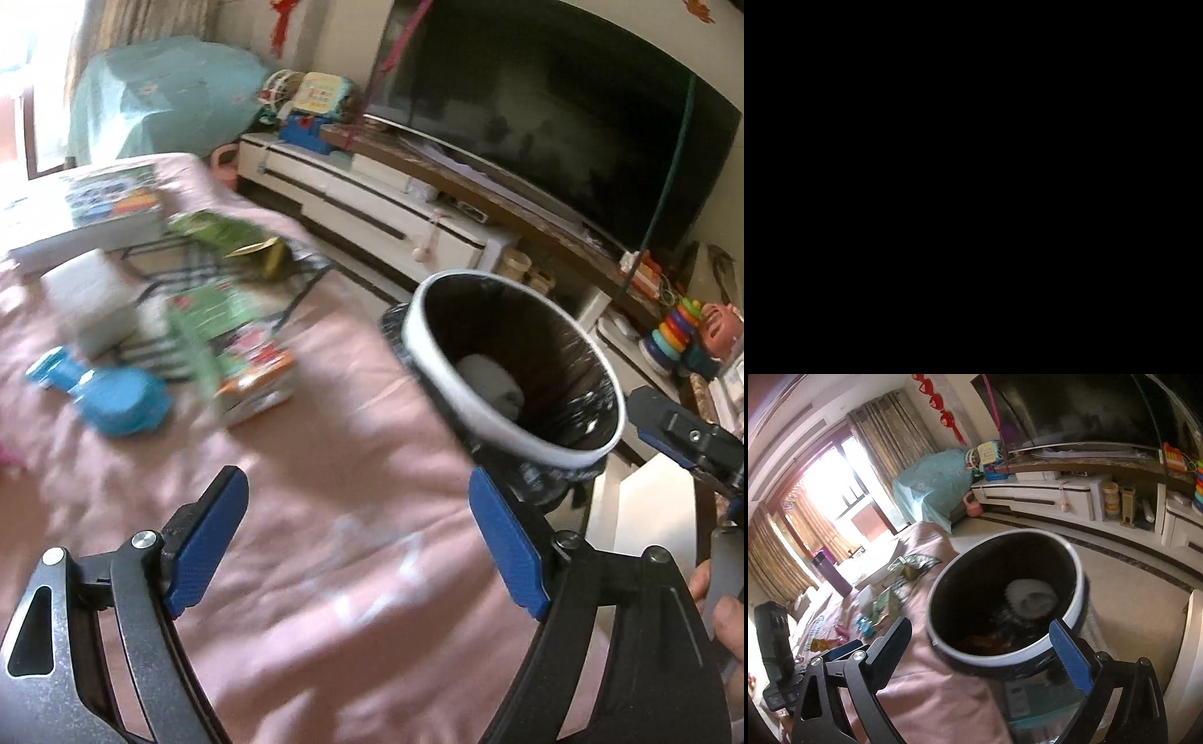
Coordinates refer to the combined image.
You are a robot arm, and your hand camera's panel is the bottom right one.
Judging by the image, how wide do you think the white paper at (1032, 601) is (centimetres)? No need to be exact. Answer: About 7 centimeters.
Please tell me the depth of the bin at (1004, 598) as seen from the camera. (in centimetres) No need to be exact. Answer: About 30 centimeters.
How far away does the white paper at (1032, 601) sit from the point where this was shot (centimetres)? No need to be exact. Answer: About 26 centimeters.
